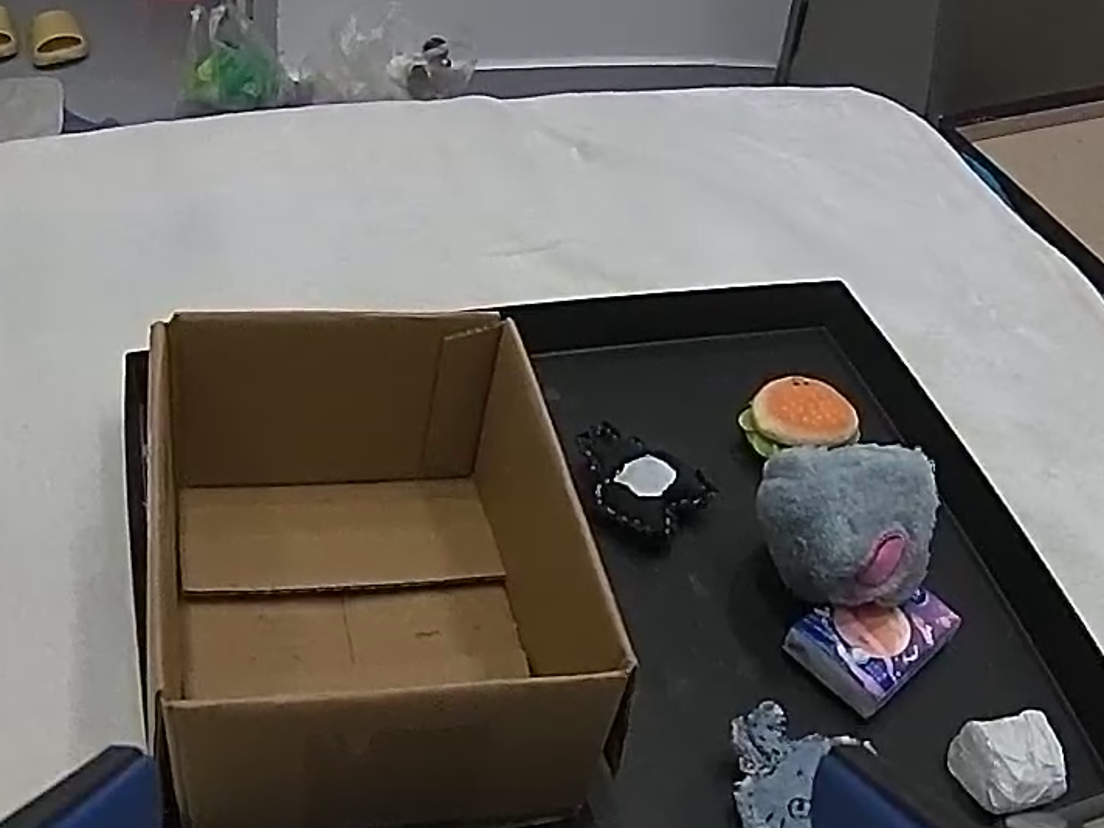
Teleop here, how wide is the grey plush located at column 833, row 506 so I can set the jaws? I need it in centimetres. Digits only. 7.4
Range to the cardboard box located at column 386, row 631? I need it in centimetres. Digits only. 45.9
